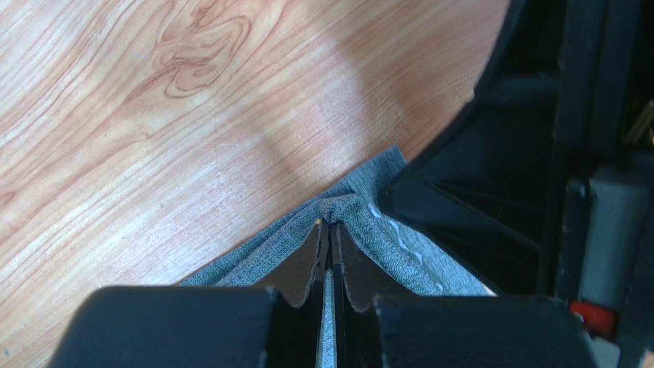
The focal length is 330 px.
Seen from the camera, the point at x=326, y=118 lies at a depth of 15.0 cm.
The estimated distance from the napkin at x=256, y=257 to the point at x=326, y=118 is 7.4 cm.
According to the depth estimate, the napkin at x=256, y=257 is 16.1 cm from the camera.
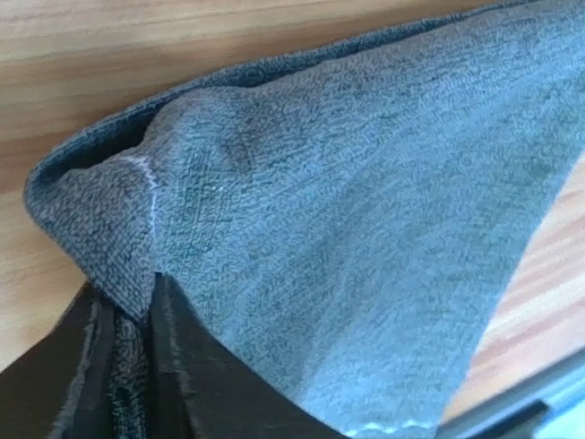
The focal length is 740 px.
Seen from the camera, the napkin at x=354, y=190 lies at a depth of 22.5 cm.
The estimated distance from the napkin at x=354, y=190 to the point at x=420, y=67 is 4.1 cm.
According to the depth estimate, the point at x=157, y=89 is 16.7 cm from the camera.
